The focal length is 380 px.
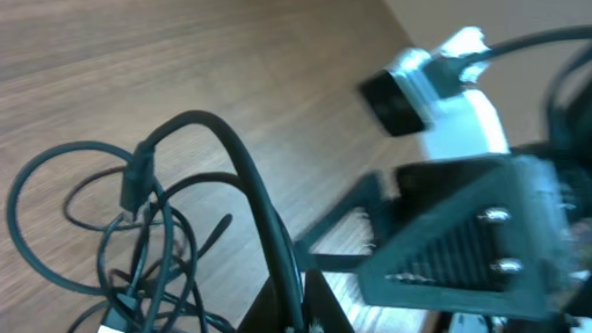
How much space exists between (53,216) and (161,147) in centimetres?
11.0

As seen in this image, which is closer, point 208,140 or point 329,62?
point 208,140

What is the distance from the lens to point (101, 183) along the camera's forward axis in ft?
1.045

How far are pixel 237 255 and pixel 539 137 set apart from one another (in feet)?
2.348

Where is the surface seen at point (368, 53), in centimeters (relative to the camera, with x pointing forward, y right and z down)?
(68.5, 13.4, -20.8)

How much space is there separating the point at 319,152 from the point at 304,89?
0.097 m

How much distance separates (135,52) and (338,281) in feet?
1.096

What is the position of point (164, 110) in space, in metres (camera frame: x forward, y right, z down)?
(0.380, -0.133, -0.057)

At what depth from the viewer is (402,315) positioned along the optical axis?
19.15 inches

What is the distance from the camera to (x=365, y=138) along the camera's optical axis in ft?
1.897

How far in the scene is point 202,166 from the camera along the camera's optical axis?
1.262 feet

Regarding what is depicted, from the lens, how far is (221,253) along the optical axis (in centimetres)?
36.3

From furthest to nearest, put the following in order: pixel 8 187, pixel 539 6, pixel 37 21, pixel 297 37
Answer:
pixel 539 6, pixel 297 37, pixel 37 21, pixel 8 187

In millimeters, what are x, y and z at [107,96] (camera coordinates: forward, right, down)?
(349, -176, -65)

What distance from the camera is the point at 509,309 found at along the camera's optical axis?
14.7 cm

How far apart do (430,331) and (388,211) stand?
1.193 feet

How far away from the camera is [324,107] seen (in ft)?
1.791

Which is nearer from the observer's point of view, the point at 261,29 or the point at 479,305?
the point at 479,305

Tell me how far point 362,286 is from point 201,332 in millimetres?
226

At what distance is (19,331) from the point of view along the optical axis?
0.831 feet

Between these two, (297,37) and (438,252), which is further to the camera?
(297,37)

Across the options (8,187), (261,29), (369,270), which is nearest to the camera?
(369,270)

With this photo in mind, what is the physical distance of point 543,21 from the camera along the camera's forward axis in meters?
0.690
